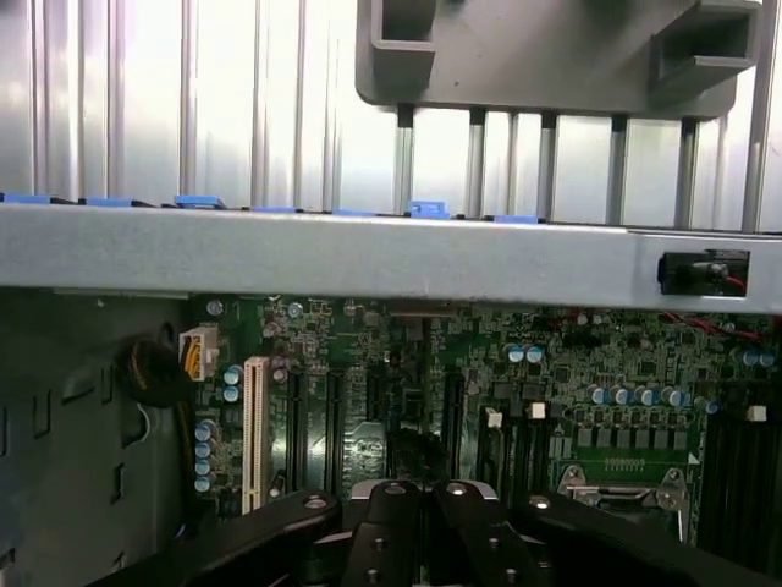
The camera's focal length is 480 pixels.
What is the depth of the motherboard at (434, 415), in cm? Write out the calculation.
Real size ~ 27.4 cm
Opposite edges: (196, 405), (708, 428)
Apparent size = sqrt((708 - 196)**2 + (428 - 405)**2) = 513 px
Distance from the camera = focal length * real size / apparent size = 480 * 27.4 / 513 = 25.6 cm
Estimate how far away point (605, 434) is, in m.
0.25
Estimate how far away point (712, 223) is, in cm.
27.1
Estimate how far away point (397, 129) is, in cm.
26.3
